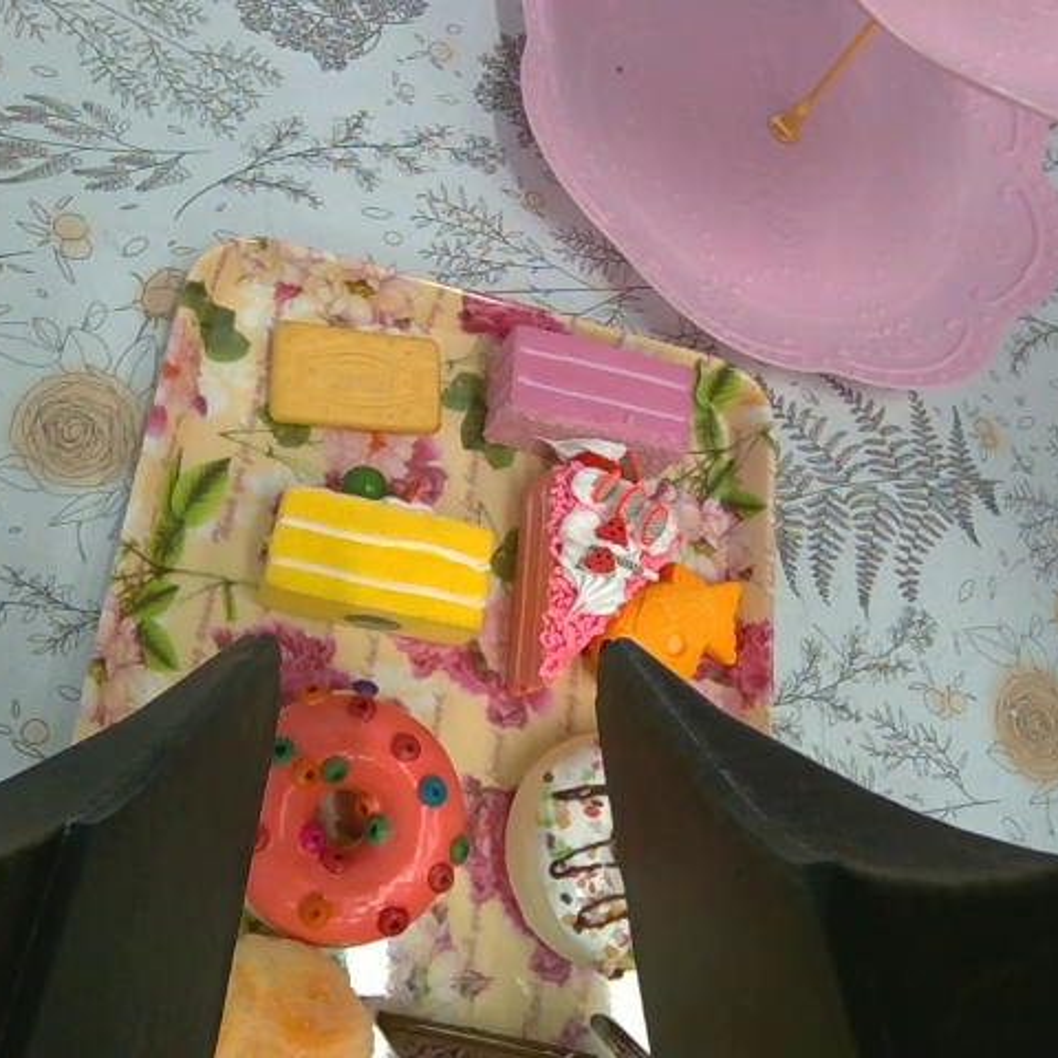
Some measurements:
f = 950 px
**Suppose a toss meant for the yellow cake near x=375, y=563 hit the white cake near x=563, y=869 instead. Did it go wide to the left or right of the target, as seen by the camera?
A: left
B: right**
B

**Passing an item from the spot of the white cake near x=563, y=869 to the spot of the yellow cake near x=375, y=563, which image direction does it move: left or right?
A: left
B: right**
A

